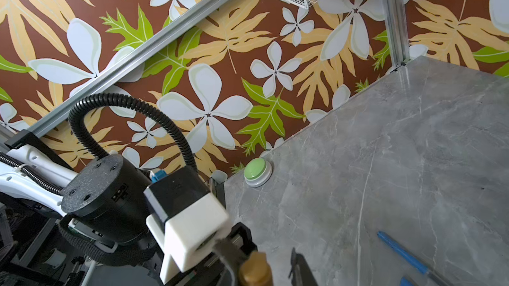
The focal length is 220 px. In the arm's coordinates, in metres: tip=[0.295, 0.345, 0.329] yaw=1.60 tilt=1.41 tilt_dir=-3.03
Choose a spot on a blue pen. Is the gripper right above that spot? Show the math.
Blue pen: pixel (402, 252)
Where the gripper would land: below the image
Error right in the image ~ 0.086 m
Error up in the image ~ 0.127 m
Image right, in the arm's axes = (cos(yaw), sin(yaw)) = (cos(1.60), sin(1.60)) = (-0.029, 1.000)
Image up, in the arm's axes = (-sin(yaw), cos(yaw)) = (-1.000, -0.029)
Move = error right * image right + error up * image up = 0.086 * (-0.029, 1.000) + 0.127 * (-1.000, -0.029) = (-0.129, 0.082) m
New position = tip + move = (0.295, 0.345) + (-0.129, 0.082) = (0.166, 0.427) m
Distance to move = sqrt((-0.129)**2 + 0.082**2) = 0.153 m
Lined up (within 0.02 m)? 0.153 >= 0.02, so no
